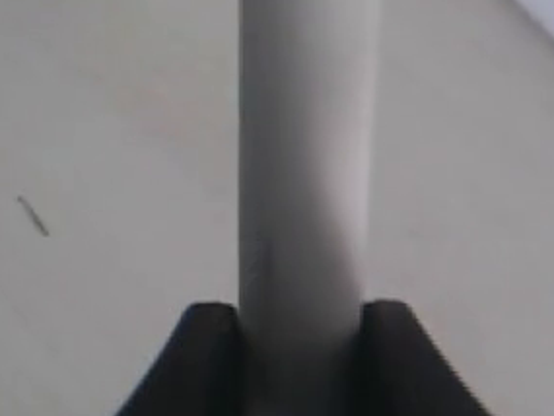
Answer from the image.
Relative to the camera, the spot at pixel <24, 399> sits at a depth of 29.0 cm.
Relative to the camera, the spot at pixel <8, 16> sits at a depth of 25.8 cm.
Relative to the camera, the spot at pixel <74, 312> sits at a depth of 27.9 cm.
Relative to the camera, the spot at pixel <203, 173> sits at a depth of 26.0 cm.
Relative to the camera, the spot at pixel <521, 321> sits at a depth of 25.2 cm.
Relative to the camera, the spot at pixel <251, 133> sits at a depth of 9.6 cm.
